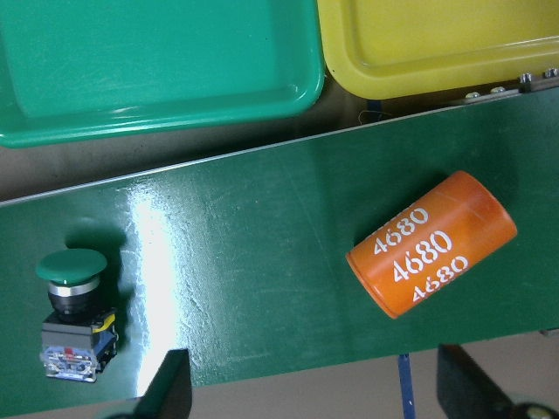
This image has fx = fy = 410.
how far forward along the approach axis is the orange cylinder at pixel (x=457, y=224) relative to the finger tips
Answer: About 5.4 centimetres, forward only.
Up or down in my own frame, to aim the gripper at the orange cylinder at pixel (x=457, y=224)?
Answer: Go up.
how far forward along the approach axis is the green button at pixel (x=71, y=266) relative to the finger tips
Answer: About 8.3 centimetres, forward only.
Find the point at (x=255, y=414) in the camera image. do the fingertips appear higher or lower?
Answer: The fingertips are higher in the camera image.
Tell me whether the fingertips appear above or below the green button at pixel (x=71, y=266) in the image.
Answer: The fingertips appear below the green button at pixel (x=71, y=266) in the image.
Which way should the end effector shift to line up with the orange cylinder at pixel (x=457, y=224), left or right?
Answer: Right for the orange cylinder at pixel (x=457, y=224).
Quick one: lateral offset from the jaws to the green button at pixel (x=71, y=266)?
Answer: Around 13.7 centimetres to the left.
